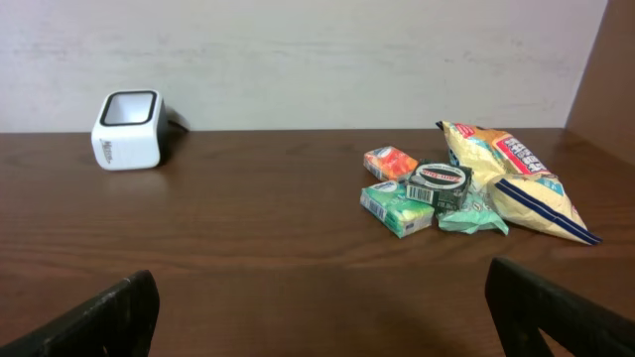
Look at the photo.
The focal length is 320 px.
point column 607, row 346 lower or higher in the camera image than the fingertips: lower
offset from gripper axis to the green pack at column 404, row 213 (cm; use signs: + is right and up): (+9.8, -11.4)
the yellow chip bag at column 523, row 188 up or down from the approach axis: down
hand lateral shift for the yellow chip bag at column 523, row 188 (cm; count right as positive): +22.0
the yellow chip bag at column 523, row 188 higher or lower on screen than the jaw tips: higher
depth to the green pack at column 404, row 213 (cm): 35.7
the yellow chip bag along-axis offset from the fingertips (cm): 23.4
